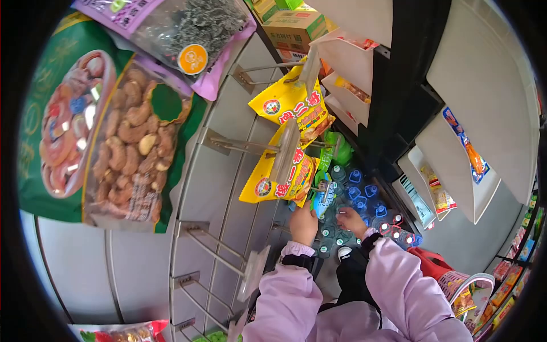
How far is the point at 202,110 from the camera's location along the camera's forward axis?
190mm

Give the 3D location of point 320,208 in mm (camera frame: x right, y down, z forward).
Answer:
(114, 128, 529)

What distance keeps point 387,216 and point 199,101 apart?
43.06 inches

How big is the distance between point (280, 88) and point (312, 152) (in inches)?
15.41

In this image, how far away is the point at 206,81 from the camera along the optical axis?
173 millimetres

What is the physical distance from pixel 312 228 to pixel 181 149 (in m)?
0.310

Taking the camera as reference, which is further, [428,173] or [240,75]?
[428,173]

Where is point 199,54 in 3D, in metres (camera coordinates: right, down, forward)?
(-0.090, -0.120, 0.142)

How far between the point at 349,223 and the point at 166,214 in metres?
0.438

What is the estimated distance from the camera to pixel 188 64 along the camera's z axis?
0.455 ft

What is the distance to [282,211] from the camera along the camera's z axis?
52.6 centimetres

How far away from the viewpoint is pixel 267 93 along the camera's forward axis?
24.1cm

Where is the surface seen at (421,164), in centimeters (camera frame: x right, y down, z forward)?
(49.7, -1.0, 49.0)

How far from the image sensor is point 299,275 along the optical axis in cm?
27.0

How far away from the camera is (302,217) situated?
0.386 m

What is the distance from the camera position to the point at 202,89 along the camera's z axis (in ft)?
0.561

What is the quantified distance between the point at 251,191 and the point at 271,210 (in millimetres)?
245

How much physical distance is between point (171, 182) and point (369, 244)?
426 mm

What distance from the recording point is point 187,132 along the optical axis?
173mm
